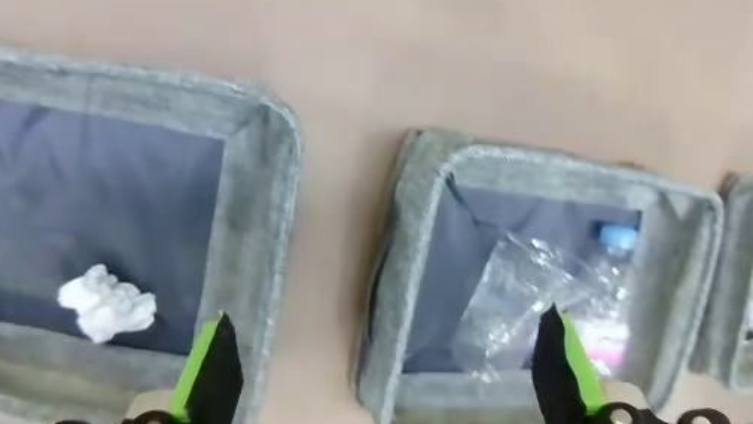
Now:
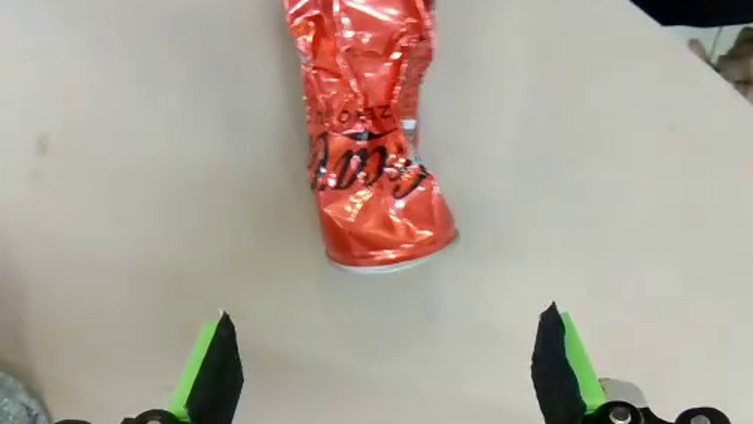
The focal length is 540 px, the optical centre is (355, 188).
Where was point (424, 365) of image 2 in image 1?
[510, 43]
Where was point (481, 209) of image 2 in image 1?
out of view
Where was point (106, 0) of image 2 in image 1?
out of view
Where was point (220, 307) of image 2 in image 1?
[389, 15]
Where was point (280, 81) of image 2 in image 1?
out of view
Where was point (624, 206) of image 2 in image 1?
out of view
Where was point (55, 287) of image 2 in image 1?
[286, 22]
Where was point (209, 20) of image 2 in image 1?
out of view
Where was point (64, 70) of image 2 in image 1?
out of view
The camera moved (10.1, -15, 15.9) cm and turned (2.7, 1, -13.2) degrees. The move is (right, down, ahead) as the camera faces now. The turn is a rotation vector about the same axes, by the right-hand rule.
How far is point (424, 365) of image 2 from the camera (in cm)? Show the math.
Match in image 1: (510, 43)
Lens distortion: too large to triangulate
Estimated depth: about 24.8 cm
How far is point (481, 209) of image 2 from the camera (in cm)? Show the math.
Match in image 1: out of view, so can't triangulate
Estimated depth: about 24.1 cm
